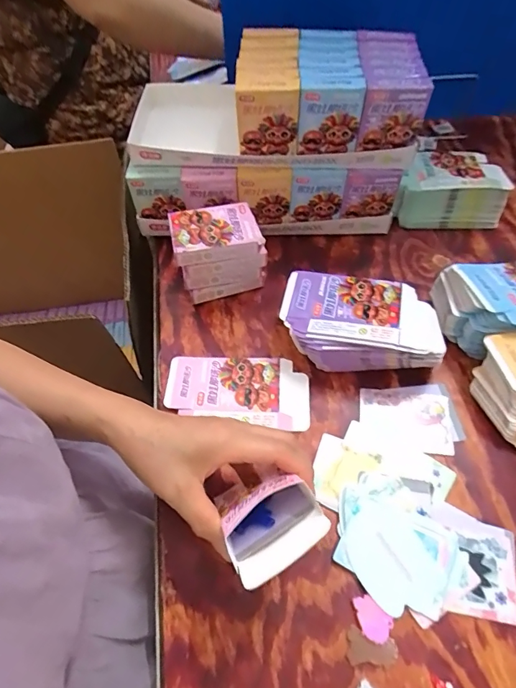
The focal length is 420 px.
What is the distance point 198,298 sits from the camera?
1.644ft

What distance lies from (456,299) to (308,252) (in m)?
0.203

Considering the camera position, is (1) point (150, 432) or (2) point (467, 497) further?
(2) point (467, 497)

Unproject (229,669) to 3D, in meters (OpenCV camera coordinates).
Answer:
(-0.022, 0.244, 0.314)

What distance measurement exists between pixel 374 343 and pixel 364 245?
202 millimetres

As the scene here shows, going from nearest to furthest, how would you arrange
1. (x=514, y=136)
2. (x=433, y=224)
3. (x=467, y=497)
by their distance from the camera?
1. (x=467, y=497)
2. (x=433, y=224)
3. (x=514, y=136)

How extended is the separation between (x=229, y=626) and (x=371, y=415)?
0.735 feet

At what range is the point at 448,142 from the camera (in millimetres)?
681

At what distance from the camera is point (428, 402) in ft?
1.401

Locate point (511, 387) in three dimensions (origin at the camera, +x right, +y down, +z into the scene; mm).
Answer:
(233, 40, 383)

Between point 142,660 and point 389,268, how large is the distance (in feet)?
1.579

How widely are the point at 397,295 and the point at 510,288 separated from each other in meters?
0.116

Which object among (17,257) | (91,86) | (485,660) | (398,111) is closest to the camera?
(485,660)

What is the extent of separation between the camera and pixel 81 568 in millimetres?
248

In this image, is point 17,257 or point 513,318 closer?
point 513,318

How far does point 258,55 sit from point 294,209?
6.65 inches

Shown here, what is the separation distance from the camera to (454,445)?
403 mm

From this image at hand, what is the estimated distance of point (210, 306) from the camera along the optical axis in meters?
0.509

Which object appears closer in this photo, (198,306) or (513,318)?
(513,318)

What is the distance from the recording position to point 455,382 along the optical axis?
448 mm

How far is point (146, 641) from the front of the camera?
1.116 ft

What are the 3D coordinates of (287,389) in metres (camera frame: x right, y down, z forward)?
(0.031, 0.047, 0.437)

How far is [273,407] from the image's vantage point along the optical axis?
42.8cm
